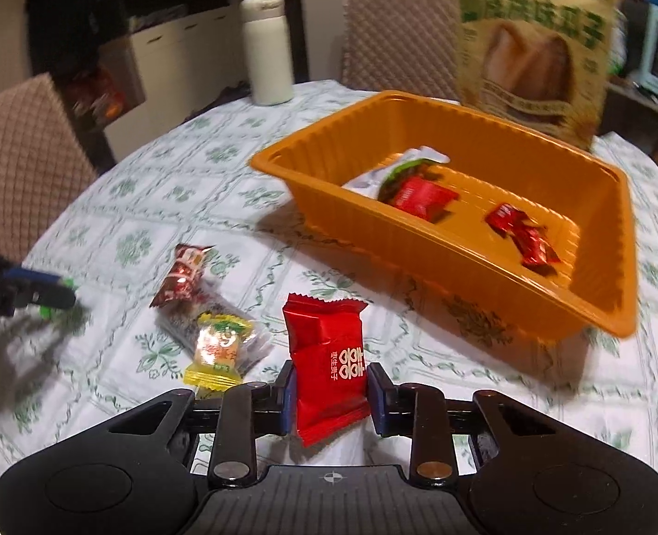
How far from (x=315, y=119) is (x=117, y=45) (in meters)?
2.07

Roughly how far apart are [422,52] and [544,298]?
104.0 cm

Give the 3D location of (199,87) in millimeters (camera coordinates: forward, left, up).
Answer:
(2331, 1011, 1428)

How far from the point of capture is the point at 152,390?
0.19m

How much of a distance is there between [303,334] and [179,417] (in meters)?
0.07

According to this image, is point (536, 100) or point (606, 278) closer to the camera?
point (606, 278)

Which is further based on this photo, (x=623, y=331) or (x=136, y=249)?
(x=136, y=249)

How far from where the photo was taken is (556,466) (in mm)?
48

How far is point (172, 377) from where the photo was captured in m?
0.20

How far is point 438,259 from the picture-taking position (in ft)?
0.67

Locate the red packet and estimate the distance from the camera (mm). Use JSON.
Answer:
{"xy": [329, 365], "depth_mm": 131}

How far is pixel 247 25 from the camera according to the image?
42.6 cm

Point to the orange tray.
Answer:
[468, 263]

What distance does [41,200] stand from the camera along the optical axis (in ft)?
2.25

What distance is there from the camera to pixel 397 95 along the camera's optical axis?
0.34 meters

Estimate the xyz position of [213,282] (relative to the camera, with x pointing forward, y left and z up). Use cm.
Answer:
(25.5, 8.9, -1.1)

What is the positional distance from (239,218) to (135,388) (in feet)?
0.56

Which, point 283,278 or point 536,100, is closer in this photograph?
point 283,278

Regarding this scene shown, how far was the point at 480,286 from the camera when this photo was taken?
0.20 meters
